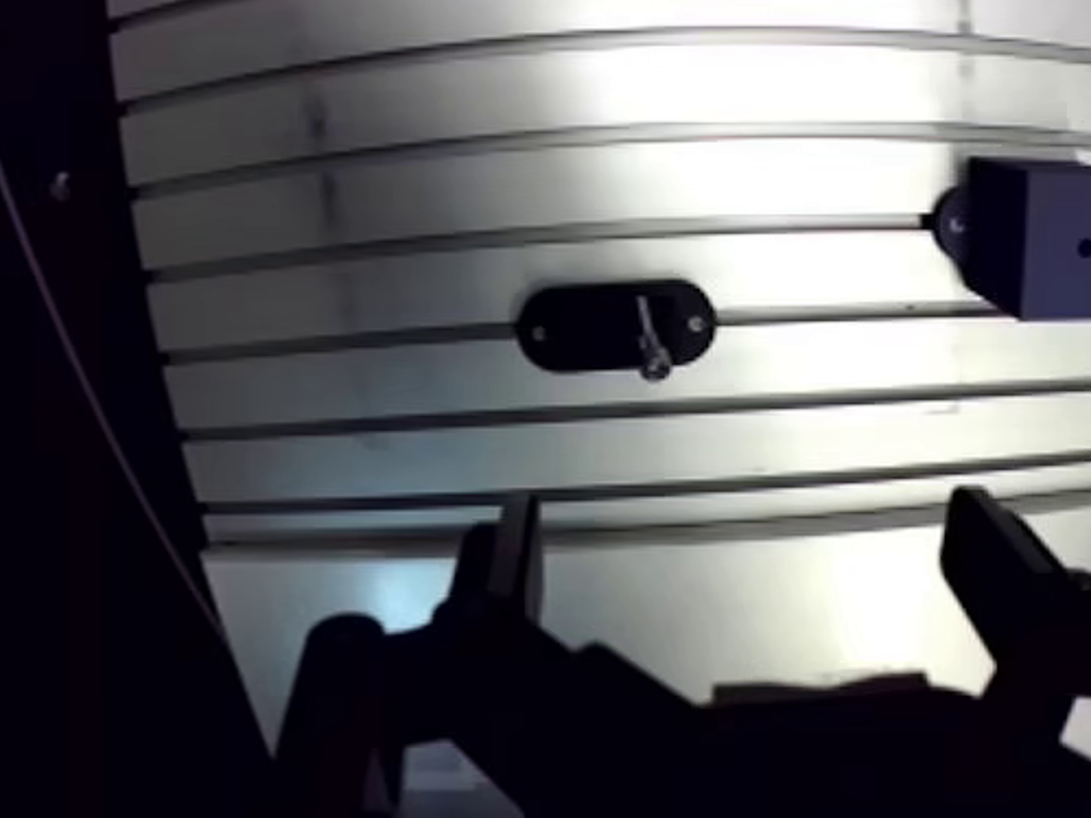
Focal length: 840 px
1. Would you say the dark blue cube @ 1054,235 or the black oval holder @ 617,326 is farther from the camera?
black oval holder
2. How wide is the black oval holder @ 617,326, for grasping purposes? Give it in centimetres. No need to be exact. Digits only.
5
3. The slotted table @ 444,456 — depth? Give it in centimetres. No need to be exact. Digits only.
48
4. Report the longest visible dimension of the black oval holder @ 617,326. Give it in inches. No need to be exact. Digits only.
4
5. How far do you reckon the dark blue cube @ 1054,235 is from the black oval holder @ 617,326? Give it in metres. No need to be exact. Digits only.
0.23
